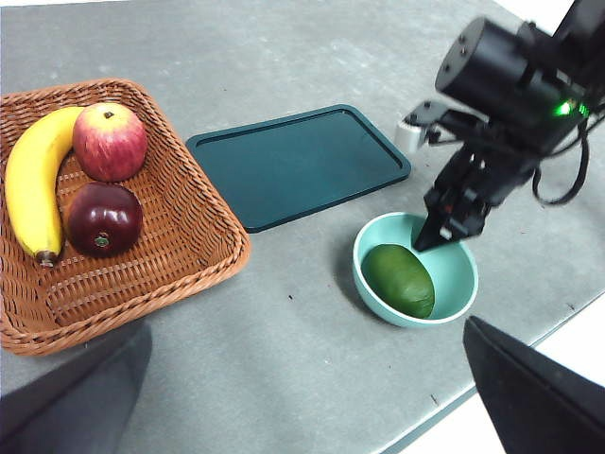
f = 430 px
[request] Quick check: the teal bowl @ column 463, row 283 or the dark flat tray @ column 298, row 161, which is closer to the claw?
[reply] The teal bowl.
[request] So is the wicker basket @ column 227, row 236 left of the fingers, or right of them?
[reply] Left.
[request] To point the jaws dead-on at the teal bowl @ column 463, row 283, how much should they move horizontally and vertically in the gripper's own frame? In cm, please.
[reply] Right by 14.8 cm / down by 12.5 cm.
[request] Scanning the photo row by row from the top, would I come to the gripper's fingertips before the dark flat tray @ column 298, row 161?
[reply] No.
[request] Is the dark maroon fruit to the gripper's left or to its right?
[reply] Left.
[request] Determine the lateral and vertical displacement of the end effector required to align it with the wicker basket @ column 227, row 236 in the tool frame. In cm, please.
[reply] Left by 7.5 cm / down by 7.3 cm.
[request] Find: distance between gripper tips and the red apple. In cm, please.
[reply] 36.8 cm.
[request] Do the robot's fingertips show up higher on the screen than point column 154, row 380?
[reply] Yes.
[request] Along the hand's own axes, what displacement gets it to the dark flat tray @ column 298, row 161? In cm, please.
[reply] Left by 1.5 cm / down by 4.2 cm / forward by 43.9 cm.
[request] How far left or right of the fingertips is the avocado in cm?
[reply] Right by 8.2 cm.
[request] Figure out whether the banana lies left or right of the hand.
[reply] Left.
